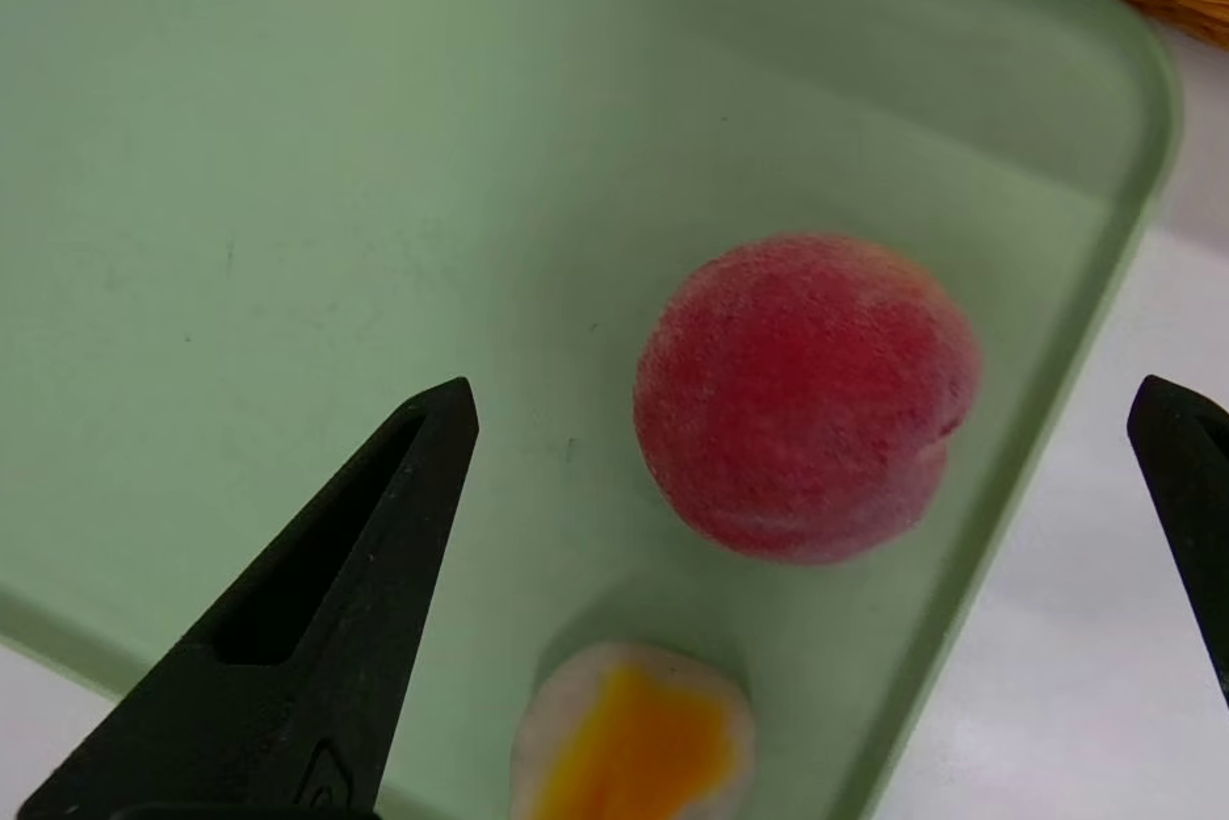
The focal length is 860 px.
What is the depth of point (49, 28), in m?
0.242
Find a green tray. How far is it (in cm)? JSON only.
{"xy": [284, 191], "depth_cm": 23.5}
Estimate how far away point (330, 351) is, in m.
0.234
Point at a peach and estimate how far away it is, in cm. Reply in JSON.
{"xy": [809, 365], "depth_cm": 14.7}
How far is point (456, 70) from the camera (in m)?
0.229
